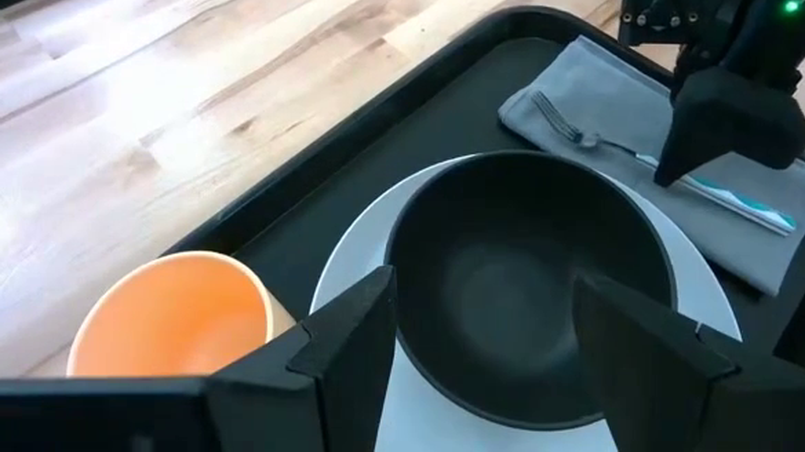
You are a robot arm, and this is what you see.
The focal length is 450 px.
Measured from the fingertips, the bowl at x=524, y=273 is 20.4 centimetres away.
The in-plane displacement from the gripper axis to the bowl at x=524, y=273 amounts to 4.4 centimetres right and 9.2 centimetres down.
